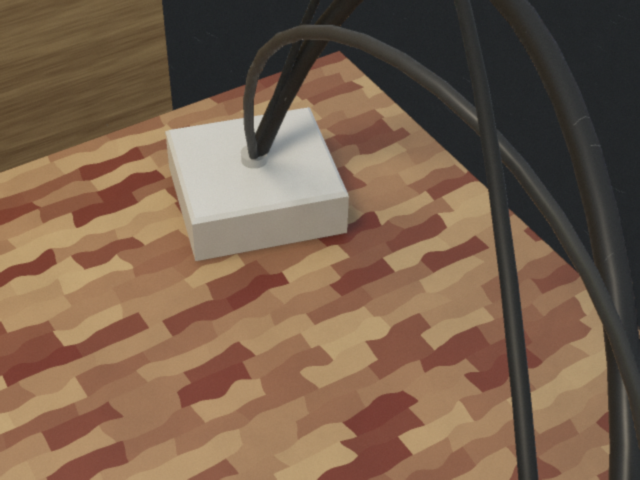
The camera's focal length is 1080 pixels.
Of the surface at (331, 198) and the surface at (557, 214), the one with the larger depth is the surface at (331, 198).
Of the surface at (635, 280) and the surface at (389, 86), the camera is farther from the surface at (389, 86).
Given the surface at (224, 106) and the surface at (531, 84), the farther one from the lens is the surface at (531, 84).
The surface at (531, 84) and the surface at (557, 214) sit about 72.2in from each other.
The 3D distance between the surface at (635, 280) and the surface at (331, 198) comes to 50.2in.
